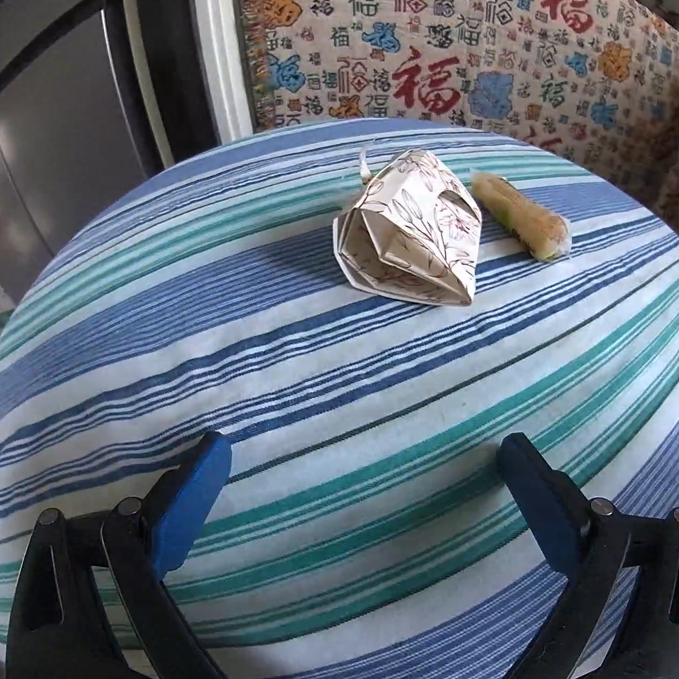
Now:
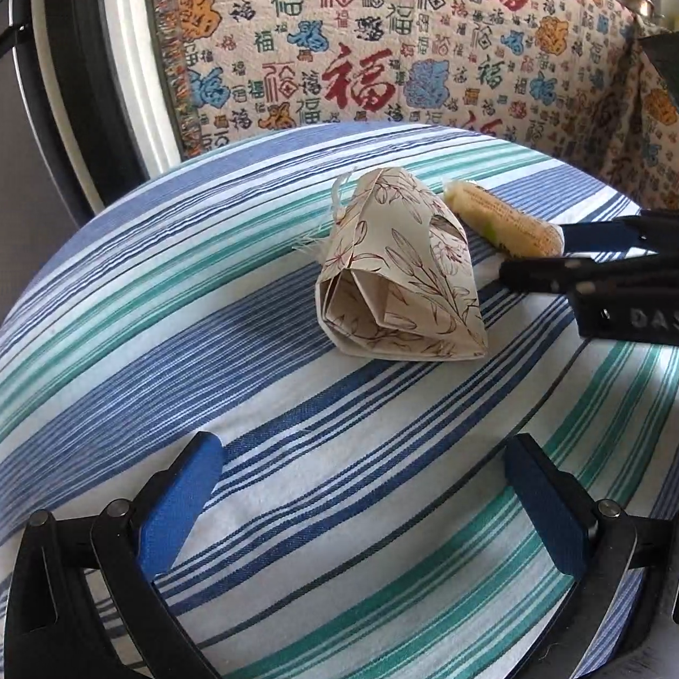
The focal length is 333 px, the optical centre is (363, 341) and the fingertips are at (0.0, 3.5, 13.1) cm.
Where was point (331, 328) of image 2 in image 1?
[344, 262]
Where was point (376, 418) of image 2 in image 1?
[366, 338]
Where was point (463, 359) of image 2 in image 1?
[451, 306]
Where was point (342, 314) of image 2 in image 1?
[355, 253]
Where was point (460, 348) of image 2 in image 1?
[449, 295]
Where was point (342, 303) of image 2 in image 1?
[356, 243]
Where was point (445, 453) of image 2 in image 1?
[417, 378]
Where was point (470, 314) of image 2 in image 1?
[459, 265]
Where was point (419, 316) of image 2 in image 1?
[416, 260]
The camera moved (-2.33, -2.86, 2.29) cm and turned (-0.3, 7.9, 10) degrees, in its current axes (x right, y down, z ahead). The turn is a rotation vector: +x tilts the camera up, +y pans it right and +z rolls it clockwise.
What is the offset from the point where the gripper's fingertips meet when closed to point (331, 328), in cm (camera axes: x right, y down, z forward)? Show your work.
In image 1: (344, 262)
Lens distortion: small
Without the rotation = (344, 262) rotated by (0.3, -7.9, -10) degrees = (283, 267)
Parallax in y = 267 - 328 = -61 px
Pixels from centre = 267 - 341 = -74 px
Depth = (focal length * move down - pixels from centre * move ahead) / parallax = (333 * (-2.86) - (-74) * 2.29) / (-61) = (-952.38 - (-169.46)) / (-61) = -782.92 / (-61) = 12.8 cm
Right of the camera = (x - centre x) * depth / focal length = (331 - 363) * 12.8 / 333 = -1.2 cm
Down from the camera = (y - centre y) * depth / focal length = (328 - 341) * 12.8 / 333 = -0.5 cm
From the fingertips = (right, down, depth) - fingertips = (-1.2, -0.5, 12.8) - (0.0, 3.5, 13.1) = (-1.2, -4.0, -0.3) cm
Would the fingertips close on that exact spot? no
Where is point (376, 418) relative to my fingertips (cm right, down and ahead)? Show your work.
In image 1: (366, 338)
Lens distortion: small
Without the rotation = (366, 338) rotated by (0.3, -7.9, -10) degrees = (319, 340)
Parallax in y = 340 - 418 = -78 px
Pixels from centre = 340 - 341 = -1 px
Depth = (focal length * move down - pixels from centre * move ahead) / parallax = (333 * (-2.86) - (-1) * 2.29) / (-78) = (-952.38 - (-2.29)) / (-78) = -950.09 / (-78) = 12.2 cm
Right of the camera = (x - centre x) * depth / focal length = (376 - 363) * 12.2 / 333 = 0.5 cm
Down from the camera = (y - centre y) * depth / focal length = (418 - 341) * 12.2 / 333 = 2.8 cm
From the fingertips = (right, down, depth) - fingertips = (0.5, 2.8, 12.2) - (0.0, 3.5, 13.1) = (0.5, -0.7, -0.9) cm
Would the fingertips close on that exact spot? yes
